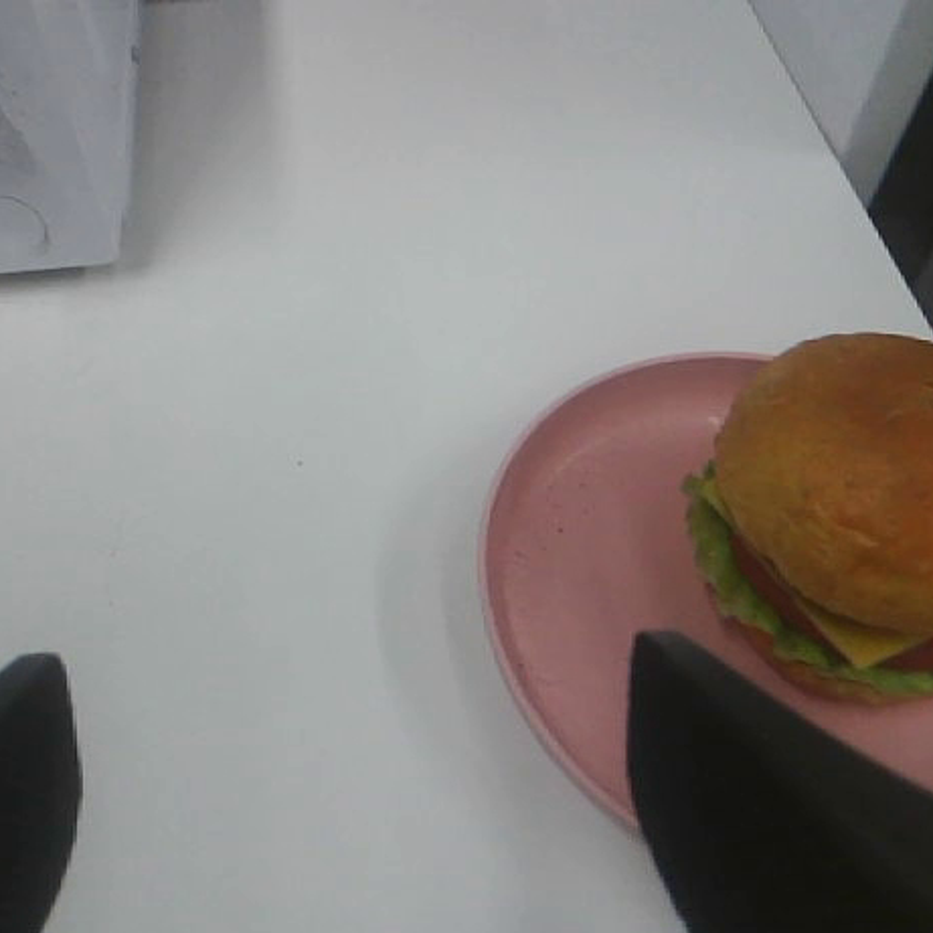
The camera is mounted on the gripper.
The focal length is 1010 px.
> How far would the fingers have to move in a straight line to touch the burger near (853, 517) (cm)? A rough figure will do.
The fingertips are 24 cm from the burger near (853, 517).
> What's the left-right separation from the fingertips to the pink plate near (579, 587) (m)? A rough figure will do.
Roughly 0.10 m to the right for the pink plate near (579, 587).
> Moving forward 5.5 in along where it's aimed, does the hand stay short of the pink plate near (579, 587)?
yes
